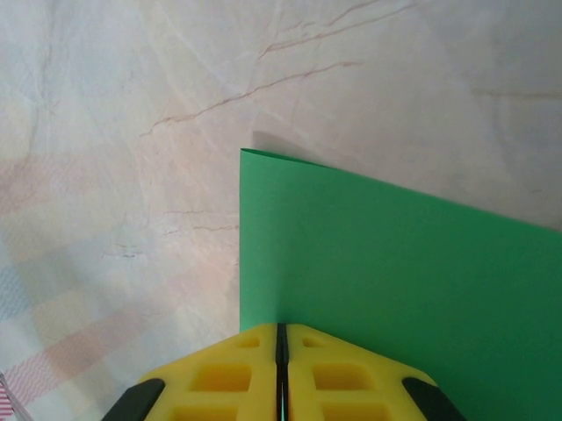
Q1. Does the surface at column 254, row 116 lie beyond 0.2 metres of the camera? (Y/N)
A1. N.

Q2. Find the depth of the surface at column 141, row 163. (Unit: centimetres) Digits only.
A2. 11

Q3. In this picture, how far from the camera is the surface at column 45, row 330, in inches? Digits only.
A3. 11

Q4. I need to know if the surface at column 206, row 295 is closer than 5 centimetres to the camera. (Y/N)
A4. N.

